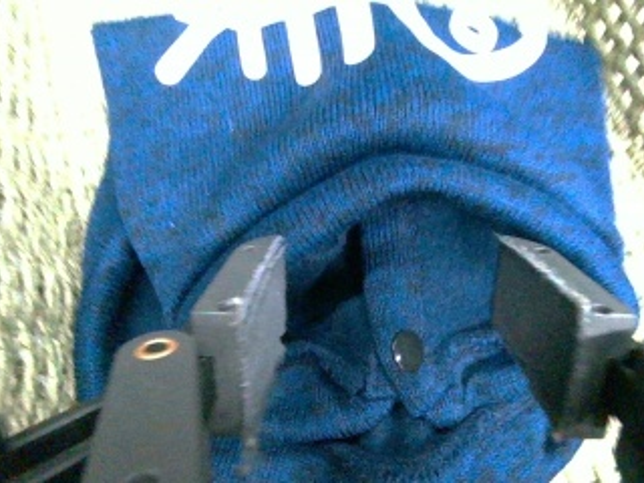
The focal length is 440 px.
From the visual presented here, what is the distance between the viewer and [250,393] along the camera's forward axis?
0.080m

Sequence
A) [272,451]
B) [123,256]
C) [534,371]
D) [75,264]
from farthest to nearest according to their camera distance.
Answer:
[75,264] > [123,256] > [272,451] > [534,371]

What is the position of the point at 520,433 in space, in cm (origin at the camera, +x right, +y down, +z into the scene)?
(6.7, 6.5, 14.3)

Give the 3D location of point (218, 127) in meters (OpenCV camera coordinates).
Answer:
(-0.038, -0.043, 0.167)

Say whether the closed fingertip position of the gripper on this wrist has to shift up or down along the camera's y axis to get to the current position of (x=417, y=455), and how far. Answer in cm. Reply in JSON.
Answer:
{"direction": "down", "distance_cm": 6.4}

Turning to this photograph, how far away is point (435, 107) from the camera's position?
13.9cm

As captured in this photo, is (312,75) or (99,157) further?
(99,157)

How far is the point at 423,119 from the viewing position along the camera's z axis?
138mm

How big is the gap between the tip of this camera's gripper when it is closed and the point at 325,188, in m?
0.041

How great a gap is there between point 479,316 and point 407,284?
0.099 feet

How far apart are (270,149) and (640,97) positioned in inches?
7.41

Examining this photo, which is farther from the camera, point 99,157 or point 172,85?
point 99,157

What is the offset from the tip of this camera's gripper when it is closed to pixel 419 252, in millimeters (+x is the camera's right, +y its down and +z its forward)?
(16, -4, 35)

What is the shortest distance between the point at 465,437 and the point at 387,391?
0.103ft

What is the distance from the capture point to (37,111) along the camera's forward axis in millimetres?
207

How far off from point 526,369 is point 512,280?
0.78 inches

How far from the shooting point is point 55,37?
225mm

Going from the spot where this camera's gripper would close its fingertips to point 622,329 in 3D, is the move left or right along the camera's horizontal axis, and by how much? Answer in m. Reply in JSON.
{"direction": "right", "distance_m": 0.033}

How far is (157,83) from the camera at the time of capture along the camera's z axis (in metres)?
0.178

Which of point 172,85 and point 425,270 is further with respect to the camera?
point 172,85

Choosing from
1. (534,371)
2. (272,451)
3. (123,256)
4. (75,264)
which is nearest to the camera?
(534,371)

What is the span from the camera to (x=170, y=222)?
16.0 centimetres

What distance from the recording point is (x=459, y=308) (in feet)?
0.491

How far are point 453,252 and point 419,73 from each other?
0.062 metres

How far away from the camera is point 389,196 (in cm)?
13.5

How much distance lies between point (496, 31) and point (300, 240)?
0.378 ft

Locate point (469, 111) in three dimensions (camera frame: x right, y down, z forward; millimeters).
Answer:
(49, -43, 141)
